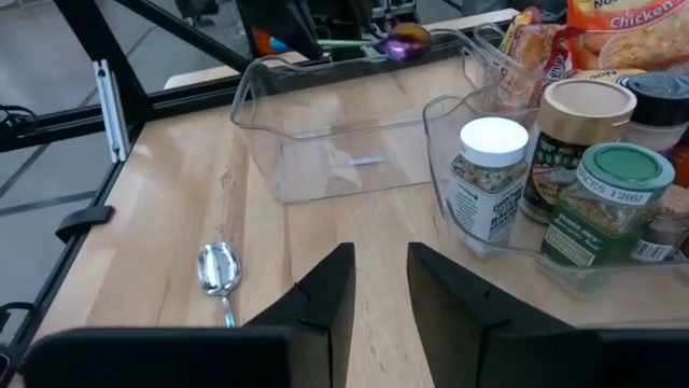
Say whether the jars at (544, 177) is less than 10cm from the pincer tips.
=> no
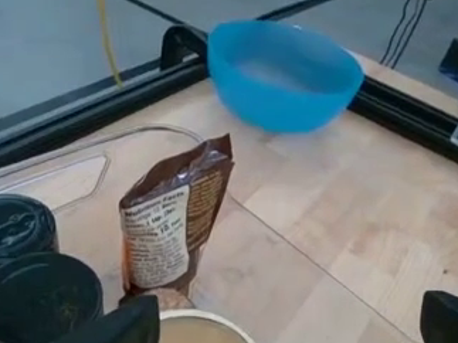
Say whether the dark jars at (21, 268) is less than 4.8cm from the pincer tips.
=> no
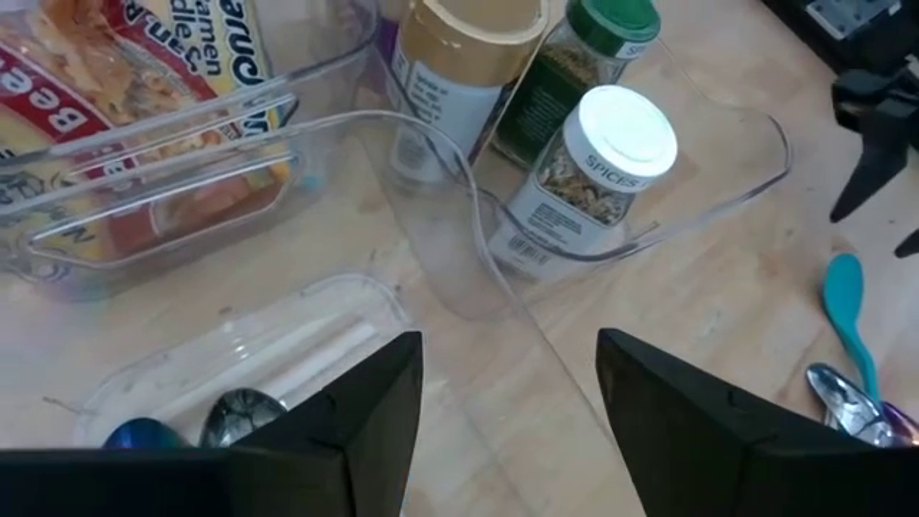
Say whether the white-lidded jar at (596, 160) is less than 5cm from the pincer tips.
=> no
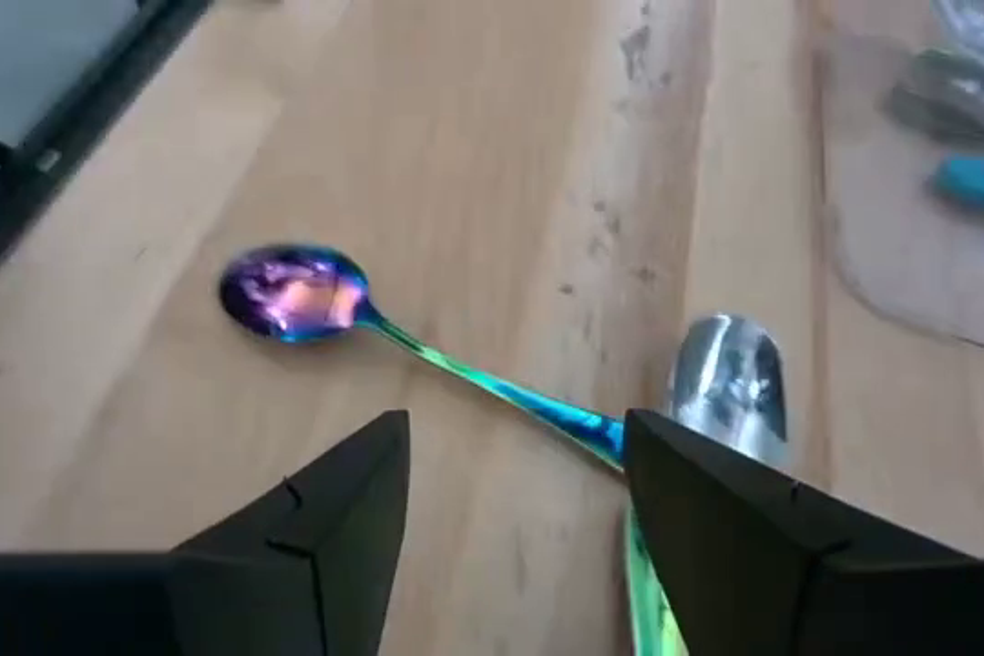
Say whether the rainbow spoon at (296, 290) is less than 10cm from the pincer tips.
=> yes
